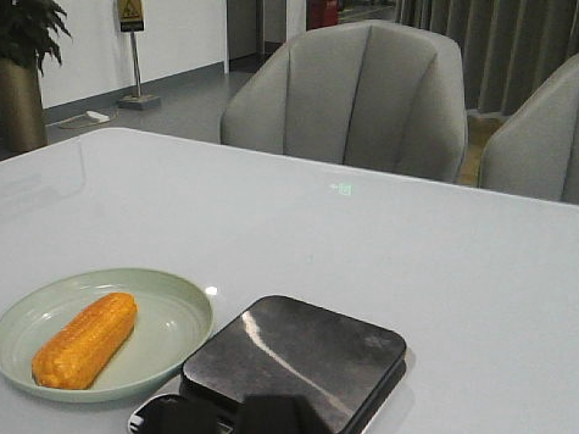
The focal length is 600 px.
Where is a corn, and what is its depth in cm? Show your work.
Pixel: (68, 362)
Endpoints: (69, 323), (105, 362)
Span in pixels = sqrt((105 - 69)^2 + (362 - 323)^2) = 53 px
Physical span: about 4.5 cm
Depth = focal length * physical span / span in pixels = 600 * 4.5 / 53 = 50.9 cm
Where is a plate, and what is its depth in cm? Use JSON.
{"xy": [174, 320], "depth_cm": 56.9}
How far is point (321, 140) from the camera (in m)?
1.262
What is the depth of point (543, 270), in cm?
64.2
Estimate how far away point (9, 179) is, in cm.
96.7
